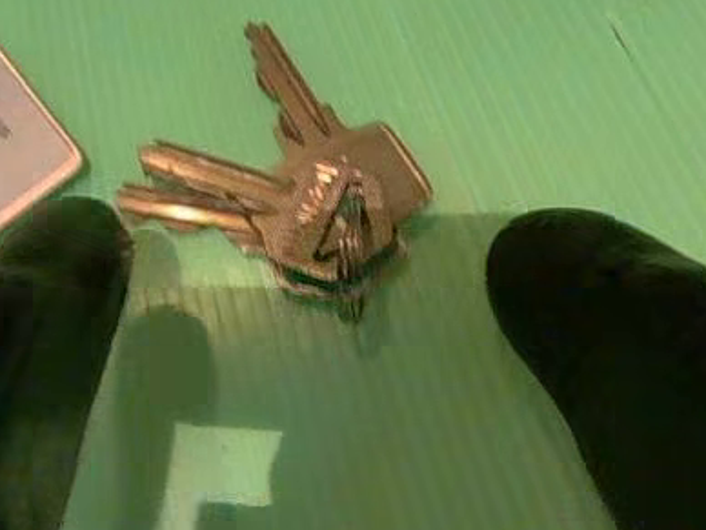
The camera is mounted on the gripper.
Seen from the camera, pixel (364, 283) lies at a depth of 12.0 centimeters.
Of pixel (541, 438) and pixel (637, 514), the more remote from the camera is pixel (541, 438).
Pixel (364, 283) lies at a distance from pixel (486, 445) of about 3.0 centimeters.
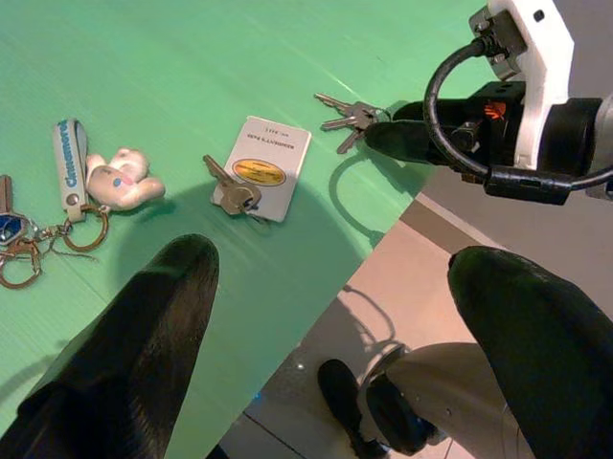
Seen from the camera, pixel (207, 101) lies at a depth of 28.3 centimeters.
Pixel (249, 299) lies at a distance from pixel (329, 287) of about 5.1 centimeters.
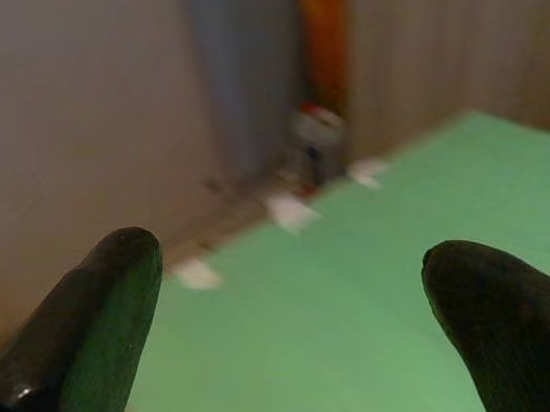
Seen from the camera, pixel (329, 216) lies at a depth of 51.3 centimeters.
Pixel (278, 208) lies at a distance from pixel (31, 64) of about 59.4 centimeters.
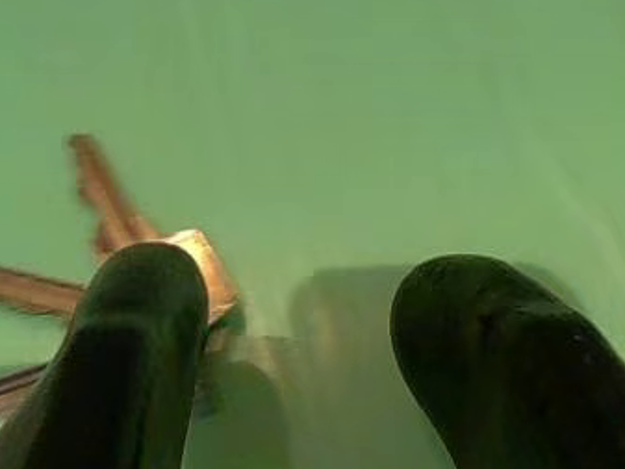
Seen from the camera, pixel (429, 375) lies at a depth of 10.9 centimeters.
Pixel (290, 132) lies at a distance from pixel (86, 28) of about 5.4 centimeters.
